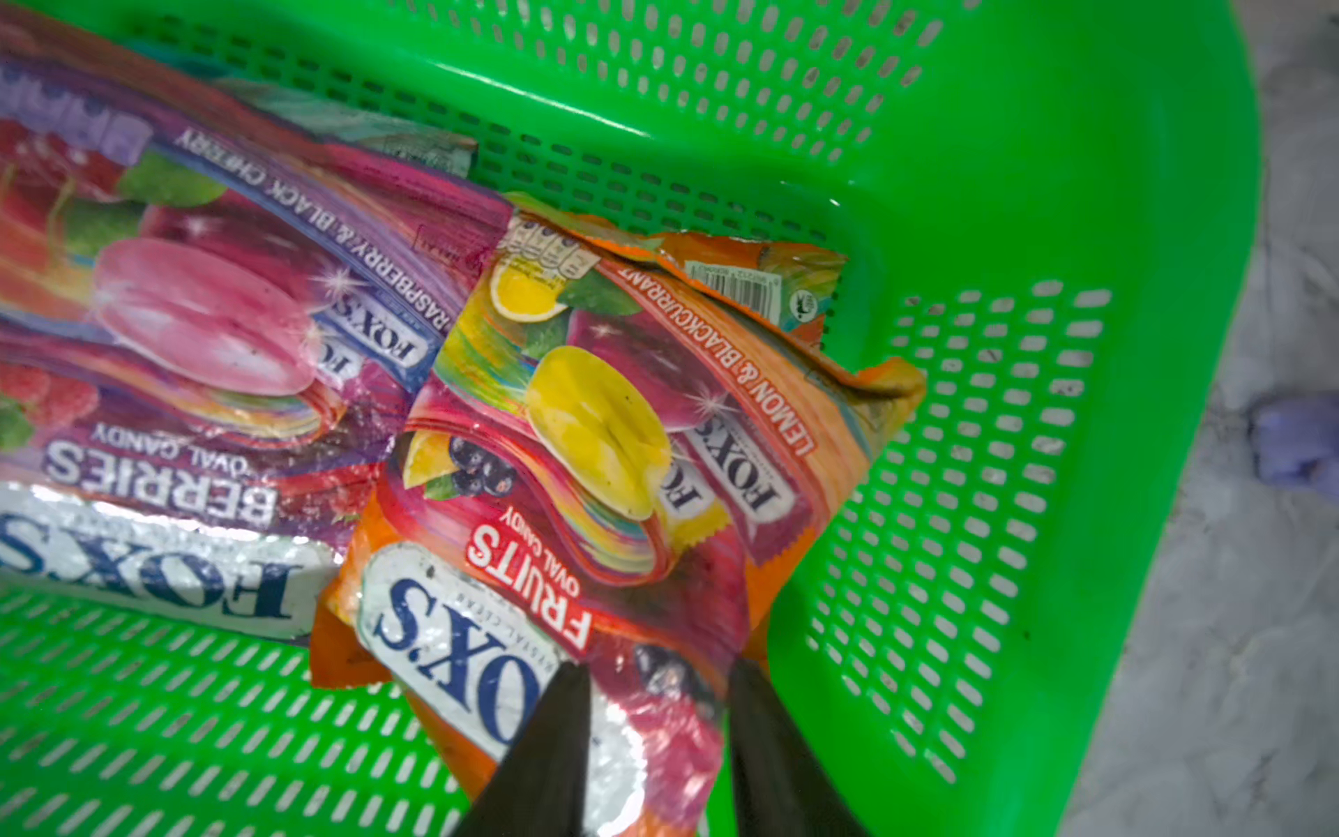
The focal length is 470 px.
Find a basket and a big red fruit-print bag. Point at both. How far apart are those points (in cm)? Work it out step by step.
Basket: pixel (1020, 152), depth ≈ 12.9 cm
Big red fruit-print bag: pixel (634, 455), depth ≈ 11.5 cm
Gap in the image plane ≈ 13.1 cm
Depth gap = 12.9 − 11.5 = 1.4 cm
Distance = √(gap in the image plane² + depth gap²) = √(13.1² + 1.4²) = 13.2 cm
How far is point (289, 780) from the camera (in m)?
0.13
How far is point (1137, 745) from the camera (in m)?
0.23
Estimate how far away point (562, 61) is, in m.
0.16
